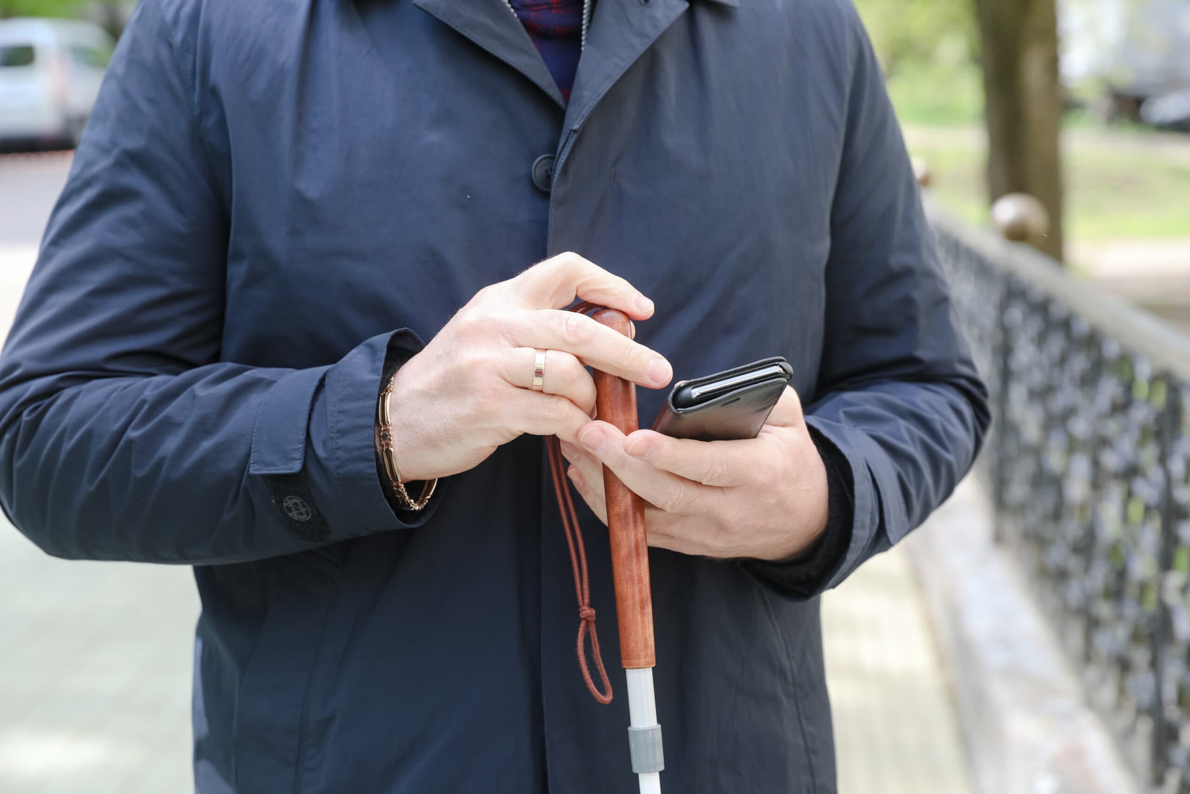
### Camera distance of the smartphone?
106.7cm

### How far back from the lens is the jacket sleeve at (x=884, y=342)?
131.8cm

### Guess how far the wooden cane handle is from the lens.
112.2cm

